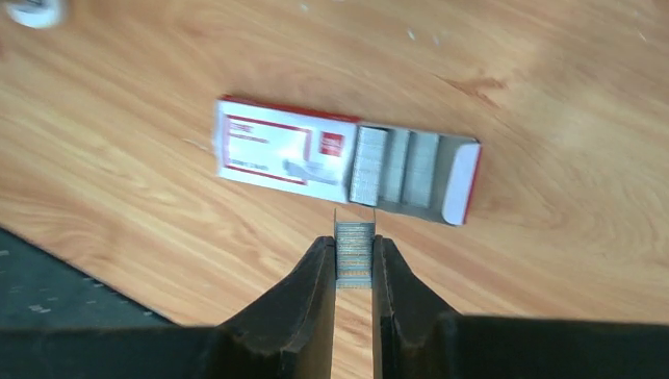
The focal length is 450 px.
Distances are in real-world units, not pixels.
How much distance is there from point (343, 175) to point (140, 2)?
0.130 meters

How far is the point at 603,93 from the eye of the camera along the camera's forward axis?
173mm

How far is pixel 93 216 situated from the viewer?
273mm

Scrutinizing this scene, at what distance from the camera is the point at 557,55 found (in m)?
0.174

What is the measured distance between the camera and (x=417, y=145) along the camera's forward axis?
19.5cm

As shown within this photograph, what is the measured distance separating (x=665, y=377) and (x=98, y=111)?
0.271m

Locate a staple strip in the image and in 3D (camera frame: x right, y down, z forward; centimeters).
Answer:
(353, 228), at (0.6, 1.2, 14.3)

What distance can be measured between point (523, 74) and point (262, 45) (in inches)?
4.56

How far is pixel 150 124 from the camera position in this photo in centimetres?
24.0

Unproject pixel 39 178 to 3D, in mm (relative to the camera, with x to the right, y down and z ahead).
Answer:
(-180, -7, 277)

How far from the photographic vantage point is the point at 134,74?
234mm

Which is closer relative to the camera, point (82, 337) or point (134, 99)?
point (82, 337)

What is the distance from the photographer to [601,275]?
0.194 metres

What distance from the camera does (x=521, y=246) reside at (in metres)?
0.201

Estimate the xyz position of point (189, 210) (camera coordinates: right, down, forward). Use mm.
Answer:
(-80, 12, 251)

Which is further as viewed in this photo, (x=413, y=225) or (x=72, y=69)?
(x=72, y=69)

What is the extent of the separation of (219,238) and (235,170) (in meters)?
0.051

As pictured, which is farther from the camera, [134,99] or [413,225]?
[134,99]
